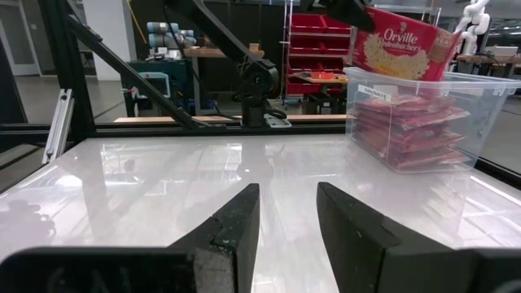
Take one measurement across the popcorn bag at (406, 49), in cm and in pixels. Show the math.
Real size ≈ 14.9 cm
Endpoints: (356, 35), (448, 61)
Apparent size = √((448 - 356)² + (61 - 35)²) = 96 px
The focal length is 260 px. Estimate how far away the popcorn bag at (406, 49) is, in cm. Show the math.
Depth = focal length · real size / apparent size = 260 · 14.9 / 96 = 40.4 cm
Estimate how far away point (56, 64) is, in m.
0.476
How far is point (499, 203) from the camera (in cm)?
34.4
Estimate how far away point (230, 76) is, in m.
2.911
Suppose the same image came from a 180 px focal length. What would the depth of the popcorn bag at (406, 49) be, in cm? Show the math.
Depth = focal length · real size / apparent size = 180 · 14.9 / 96 = 27.9 cm
